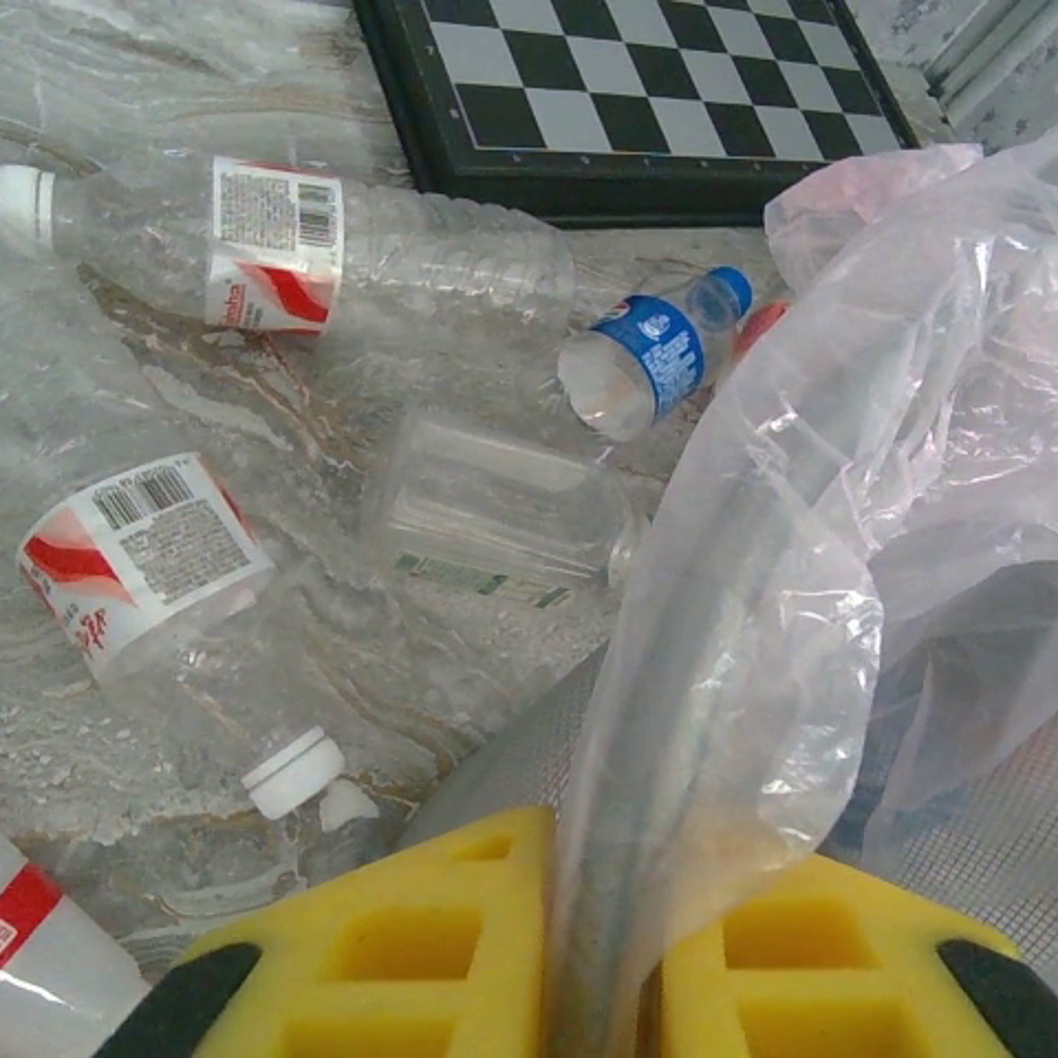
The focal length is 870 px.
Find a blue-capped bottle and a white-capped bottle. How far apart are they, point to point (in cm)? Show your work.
Blue-capped bottle: at (662, 342), depth ~ 39.7 cm
White-capped bottle: at (89, 419), depth ~ 33.5 cm
Offset across the image ~ 23.3 cm
Depth offset = 39.7 - 33.5 = 6.2 cm
Distance = sqrt(offset across the image**2 + depth offset**2) = sqrt(23.3**2 + 6.2**2) = 24.1 cm
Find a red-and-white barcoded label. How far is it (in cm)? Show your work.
Pixel: (278, 219)
Opposite edges: (270, 328), (281, 168)
Size in the image = sqrt((281 - 270)**2 + (328 - 168)**2) = 160 px
True size ~ 6.3 cm
Distance = focal length * true size / size in the image = 870 * 6.3 / 160 = 34.3 cm
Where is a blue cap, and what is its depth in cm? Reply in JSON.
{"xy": [730, 276], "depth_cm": 45.6}
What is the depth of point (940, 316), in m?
0.091
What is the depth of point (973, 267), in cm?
9.5
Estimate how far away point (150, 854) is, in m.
0.295
